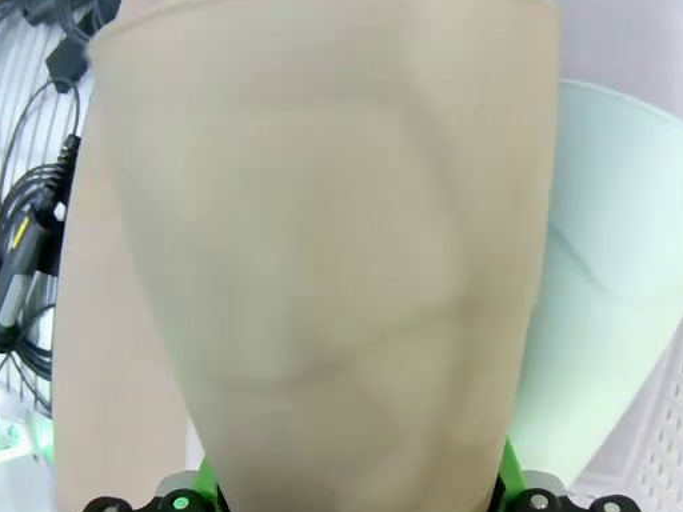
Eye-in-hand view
I'd like to know which is nearer the camera: the surface at (680, 58) or the surface at (75, 140).
Answer:
the surface at (680, 58)
If I'm looking through this camera, how far away is the surface at (106, 340), in inches?
Answer:
about 10.9 inches
What's the camera's distance to the surface at (120, 482), in inches?
Answer:
about 10.9 inches
What distance separates the surface at (150, 463) from the surface at (192, 483), in inches?
Answer:
about 8.1 inches
